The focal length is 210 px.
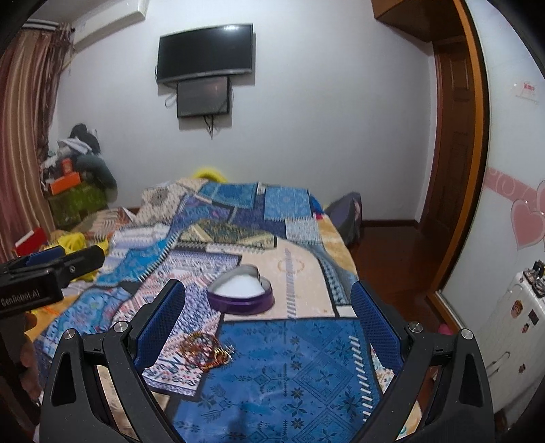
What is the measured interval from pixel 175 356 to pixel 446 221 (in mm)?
2099

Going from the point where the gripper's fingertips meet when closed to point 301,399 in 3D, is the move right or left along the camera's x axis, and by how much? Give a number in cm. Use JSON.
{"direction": "right", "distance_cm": 3.7}

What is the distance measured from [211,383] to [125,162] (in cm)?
187.7

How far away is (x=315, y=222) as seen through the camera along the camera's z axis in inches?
31.52

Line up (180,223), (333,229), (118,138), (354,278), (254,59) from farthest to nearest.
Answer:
(118,138) → (254,59) → (333,229) → (180,223) → (354,278)

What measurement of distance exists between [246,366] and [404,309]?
3.897 ft

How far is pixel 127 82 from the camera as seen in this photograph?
1.163m

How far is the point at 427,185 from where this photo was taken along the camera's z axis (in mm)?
1626

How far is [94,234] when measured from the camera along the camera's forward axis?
88.0 cm

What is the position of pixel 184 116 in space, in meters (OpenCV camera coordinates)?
(-0.594, -0.795, 1.313)

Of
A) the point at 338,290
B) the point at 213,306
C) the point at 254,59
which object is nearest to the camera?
the point at 213,306

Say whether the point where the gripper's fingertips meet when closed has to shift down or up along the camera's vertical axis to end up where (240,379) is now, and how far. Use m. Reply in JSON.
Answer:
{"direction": "down", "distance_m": 0.138}

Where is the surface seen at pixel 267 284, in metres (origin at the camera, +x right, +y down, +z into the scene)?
(0.003, 0.091, 0.318)

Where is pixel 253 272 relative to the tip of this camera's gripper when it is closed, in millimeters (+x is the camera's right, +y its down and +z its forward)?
(-21, 45, 230)

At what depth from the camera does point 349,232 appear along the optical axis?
4.897 ft

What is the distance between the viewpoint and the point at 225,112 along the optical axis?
1332 mm

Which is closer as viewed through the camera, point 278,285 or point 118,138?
point 278,285

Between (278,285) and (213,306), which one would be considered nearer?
(213,306)

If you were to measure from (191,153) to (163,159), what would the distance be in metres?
0.250

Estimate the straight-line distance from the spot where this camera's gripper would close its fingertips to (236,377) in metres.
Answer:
0.156

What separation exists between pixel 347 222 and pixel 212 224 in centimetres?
119.1

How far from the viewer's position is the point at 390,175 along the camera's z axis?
1651 millimetres

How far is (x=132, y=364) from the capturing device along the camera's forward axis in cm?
5.1

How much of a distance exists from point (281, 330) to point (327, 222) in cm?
60.5

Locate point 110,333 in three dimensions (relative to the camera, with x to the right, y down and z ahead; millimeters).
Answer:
(-65, 45, 62)

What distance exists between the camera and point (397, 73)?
1.206m

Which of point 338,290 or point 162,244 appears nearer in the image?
point 338,290
